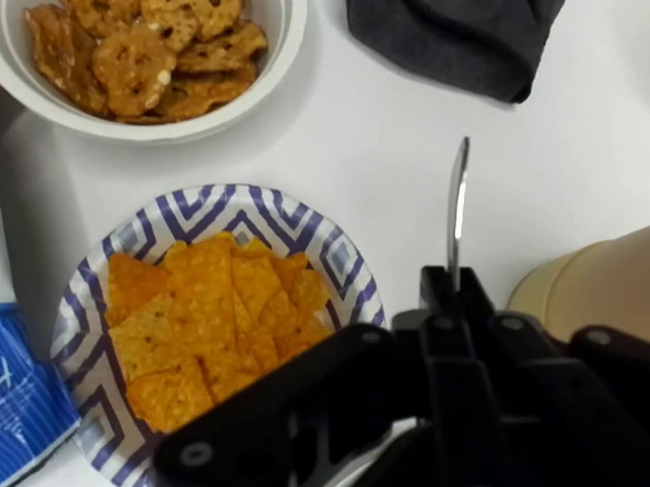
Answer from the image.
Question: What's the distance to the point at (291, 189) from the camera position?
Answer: 0.306 m.

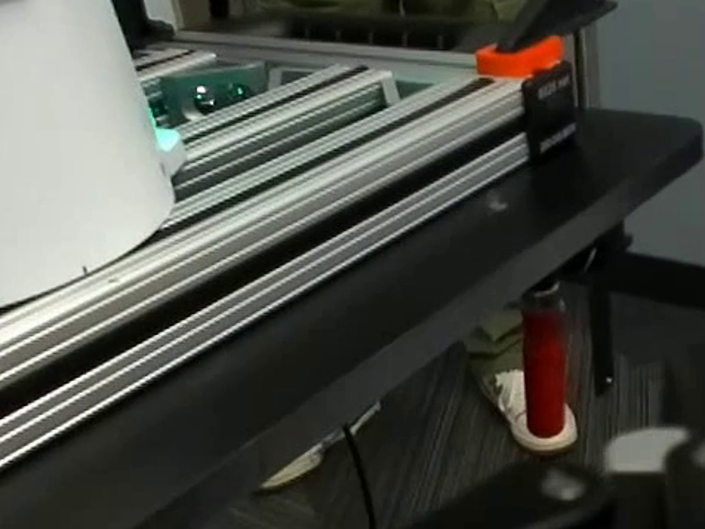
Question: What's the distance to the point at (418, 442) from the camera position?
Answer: 1.827 m.

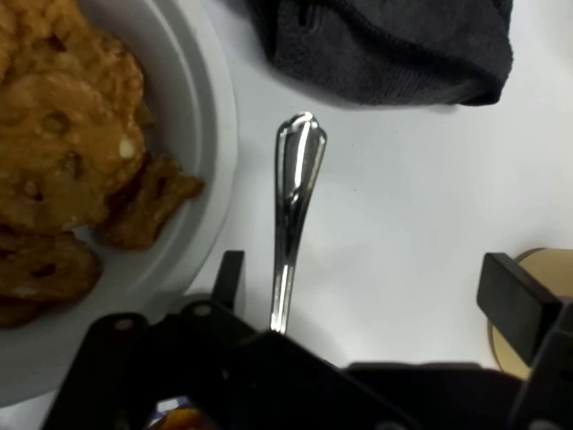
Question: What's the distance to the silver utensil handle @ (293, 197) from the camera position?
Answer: 0.157 m.

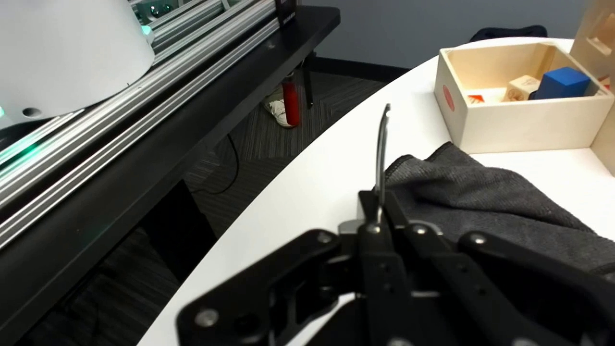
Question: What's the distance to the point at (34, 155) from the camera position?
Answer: 0.241 m.

